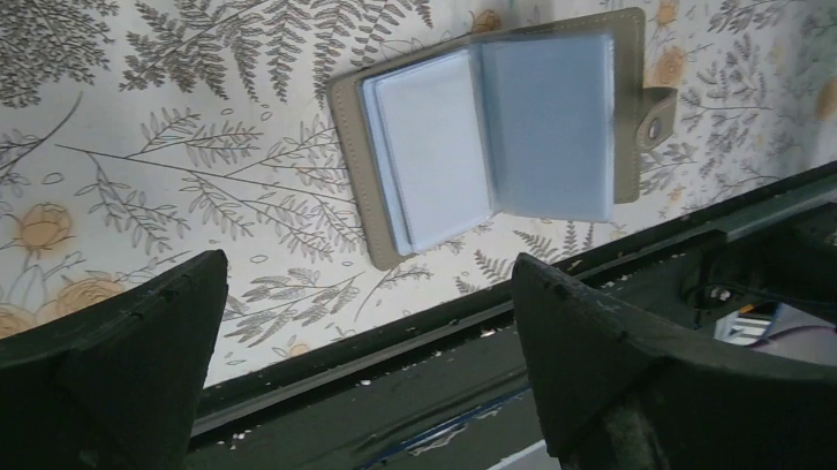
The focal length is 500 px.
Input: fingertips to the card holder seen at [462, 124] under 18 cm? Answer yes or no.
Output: yes
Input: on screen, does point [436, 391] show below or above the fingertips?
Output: below
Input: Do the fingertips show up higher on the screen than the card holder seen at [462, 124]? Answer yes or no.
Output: no
